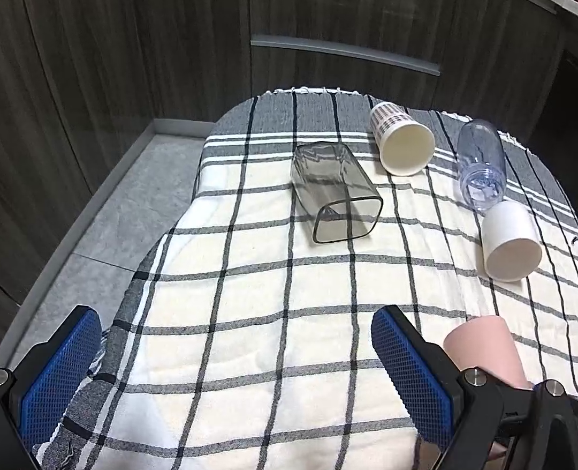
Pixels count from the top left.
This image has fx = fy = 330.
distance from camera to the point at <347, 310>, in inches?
Roughly 10.8in from the viewpoint.
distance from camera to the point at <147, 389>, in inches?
Roughly 8.4in from the viewpoint.
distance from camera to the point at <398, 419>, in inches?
Roughly 8.5in from the viewpoint.
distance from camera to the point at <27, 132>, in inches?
Roughly 20.9in from the viewpoint.
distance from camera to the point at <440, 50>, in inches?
Roughly 31.3in from the viewpoint.
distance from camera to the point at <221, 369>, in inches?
Roughly 9.1in from the viewpoint.
